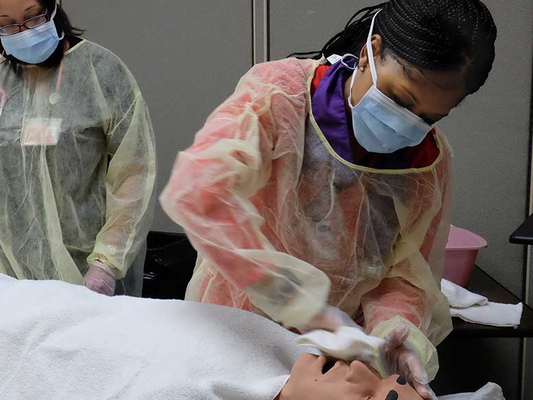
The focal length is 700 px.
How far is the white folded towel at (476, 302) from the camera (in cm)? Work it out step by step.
Endpoints: (441, 291), (521, 316)
Actual span ≈ 24.0 cm
Span in pixels = sqrt((521 - 441)^2 + (316 - 291)^2) = 84 px
Depth = focal length * actual span / span in pixels = 700 * 24.0 / 84 = 200.0 cm
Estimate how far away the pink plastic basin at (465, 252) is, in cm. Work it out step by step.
Endpoints: (470, 231), (447, 279)
Actual span ≈ 17.1 cm
Span in pixels = sqrt((470 - 447)^2 + (279 - 231)^2) = 53 px
Depth = focal length * actual span / span in pixels = 700 * 17.1 / 53 = 225.8 cm
